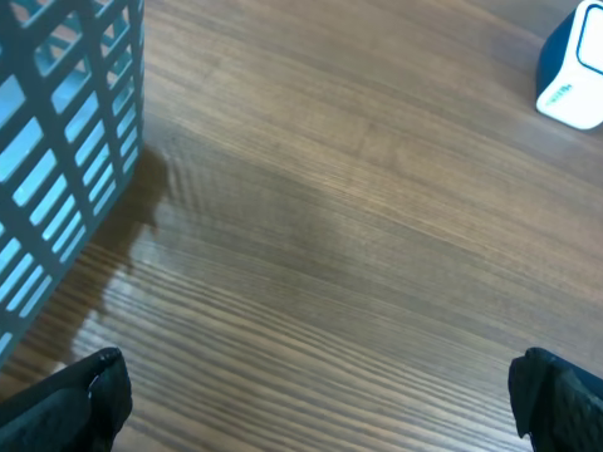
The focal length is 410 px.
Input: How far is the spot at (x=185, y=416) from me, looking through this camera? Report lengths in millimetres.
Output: 279 mm
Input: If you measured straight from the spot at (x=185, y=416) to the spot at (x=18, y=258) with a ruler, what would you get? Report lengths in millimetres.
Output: 149 mm
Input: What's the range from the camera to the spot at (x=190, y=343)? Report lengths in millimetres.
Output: 299 mm
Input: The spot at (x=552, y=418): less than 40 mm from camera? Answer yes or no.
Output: no
